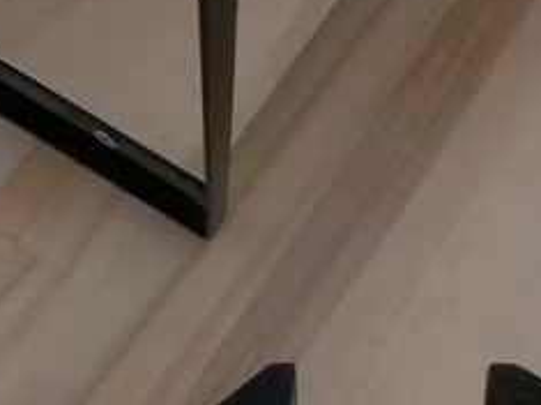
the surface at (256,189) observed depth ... 27.0 centimetres
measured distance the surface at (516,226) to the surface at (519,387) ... 19.3 centimetres
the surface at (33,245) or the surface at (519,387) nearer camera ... the surface at (519,387)
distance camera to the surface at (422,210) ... 27.3 centimetres
